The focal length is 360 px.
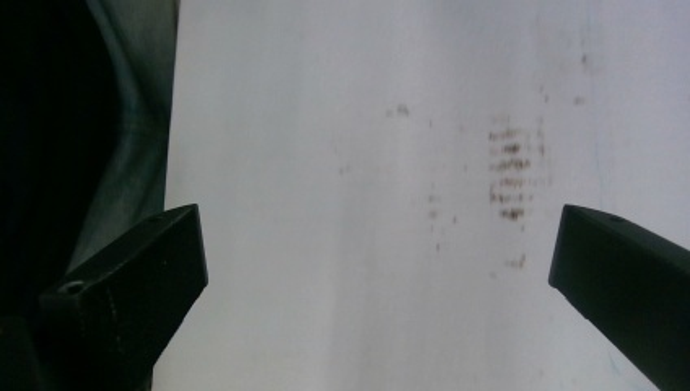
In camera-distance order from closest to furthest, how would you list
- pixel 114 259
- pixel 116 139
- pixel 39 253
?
pixel 114 259 < pixel 39 253 < pixel 116 139

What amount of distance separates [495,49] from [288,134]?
0.16 metres

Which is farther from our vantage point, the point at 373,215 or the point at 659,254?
the point at 373,215

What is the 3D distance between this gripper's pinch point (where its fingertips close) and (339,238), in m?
0.13

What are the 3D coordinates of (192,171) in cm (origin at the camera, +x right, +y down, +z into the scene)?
(-10.3, -1.6, 24.0)

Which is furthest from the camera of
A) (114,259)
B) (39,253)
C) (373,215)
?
(39,253)

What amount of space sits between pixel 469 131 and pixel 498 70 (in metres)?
0.05

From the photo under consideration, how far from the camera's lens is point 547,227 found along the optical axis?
9.39 inches

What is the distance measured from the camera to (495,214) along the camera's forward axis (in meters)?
0.24

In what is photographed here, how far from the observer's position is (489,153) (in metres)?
0.24

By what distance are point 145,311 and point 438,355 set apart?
0.21m

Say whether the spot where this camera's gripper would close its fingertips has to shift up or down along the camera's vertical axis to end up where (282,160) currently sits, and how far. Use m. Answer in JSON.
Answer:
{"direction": "up", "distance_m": 0.030}

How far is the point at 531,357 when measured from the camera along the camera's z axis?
230 millimetres

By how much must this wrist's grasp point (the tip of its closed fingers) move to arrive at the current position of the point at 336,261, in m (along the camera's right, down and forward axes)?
(-0.014, 0.038, 0.123)

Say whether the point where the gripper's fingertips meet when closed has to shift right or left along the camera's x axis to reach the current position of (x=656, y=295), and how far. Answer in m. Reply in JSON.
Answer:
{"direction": "right", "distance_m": 0.051}

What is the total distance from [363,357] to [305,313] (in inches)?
1.87

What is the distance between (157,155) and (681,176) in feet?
1.43

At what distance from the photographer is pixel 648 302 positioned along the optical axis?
0.07 meters

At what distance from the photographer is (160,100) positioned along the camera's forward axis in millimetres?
361

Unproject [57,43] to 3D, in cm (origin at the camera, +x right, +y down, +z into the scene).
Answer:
(-24.7, -13.1, 30.3)

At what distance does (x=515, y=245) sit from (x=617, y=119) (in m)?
0.12

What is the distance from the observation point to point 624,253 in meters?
0.07

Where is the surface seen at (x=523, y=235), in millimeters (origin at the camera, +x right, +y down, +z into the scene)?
(121, 27, 238)

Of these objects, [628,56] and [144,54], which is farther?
[144,54]

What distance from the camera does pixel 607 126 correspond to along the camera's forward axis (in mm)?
245

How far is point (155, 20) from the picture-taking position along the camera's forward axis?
1.173ft

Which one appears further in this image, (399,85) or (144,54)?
(144,54)
